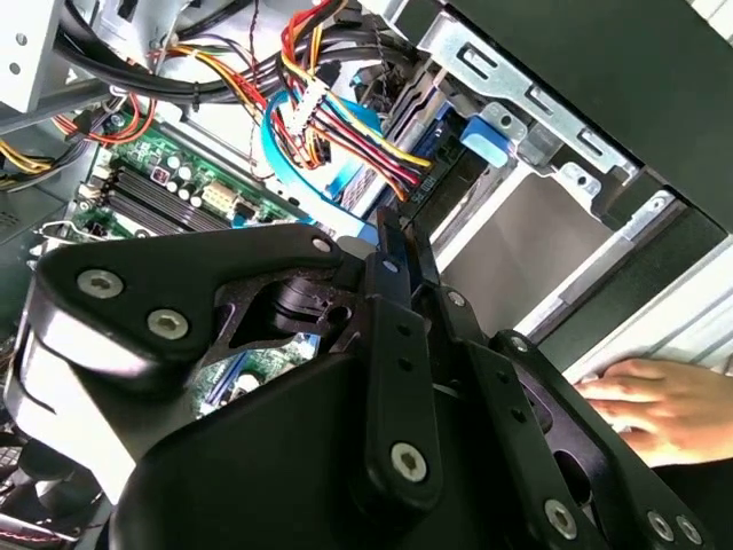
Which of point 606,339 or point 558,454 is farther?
point 606,339

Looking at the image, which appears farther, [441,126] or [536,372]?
[441,126]

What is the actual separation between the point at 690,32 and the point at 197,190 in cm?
28.0

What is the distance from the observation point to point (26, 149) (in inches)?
12.39

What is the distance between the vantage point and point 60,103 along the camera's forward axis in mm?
228

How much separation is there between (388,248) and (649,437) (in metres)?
0.359

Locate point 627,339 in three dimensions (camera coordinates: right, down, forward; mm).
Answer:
(226, 58, 388)

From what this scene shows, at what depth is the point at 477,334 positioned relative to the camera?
4.65 inches

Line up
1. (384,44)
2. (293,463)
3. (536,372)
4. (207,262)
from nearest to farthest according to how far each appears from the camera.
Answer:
(293,463) → (207,262) → (536,372) → (384,44)

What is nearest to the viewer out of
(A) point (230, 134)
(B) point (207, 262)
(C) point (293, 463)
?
(C) point (293, 463)

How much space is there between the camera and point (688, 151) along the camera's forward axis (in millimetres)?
138

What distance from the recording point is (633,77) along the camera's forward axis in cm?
12.8

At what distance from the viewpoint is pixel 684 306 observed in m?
0.369

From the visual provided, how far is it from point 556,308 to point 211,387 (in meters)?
0.326

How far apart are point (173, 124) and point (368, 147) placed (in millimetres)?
203

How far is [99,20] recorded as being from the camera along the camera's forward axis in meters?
0.226

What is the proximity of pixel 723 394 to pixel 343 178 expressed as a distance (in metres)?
0.382

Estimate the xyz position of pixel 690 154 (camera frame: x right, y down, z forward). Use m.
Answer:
(0.100, -0.037, 0.138)

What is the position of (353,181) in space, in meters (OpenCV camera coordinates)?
(-0.006, -0.047, 0.233)

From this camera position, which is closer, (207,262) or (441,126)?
(207,262)

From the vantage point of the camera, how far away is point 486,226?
12.29 inches

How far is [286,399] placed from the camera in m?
0.075

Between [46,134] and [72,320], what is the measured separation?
32.0cm
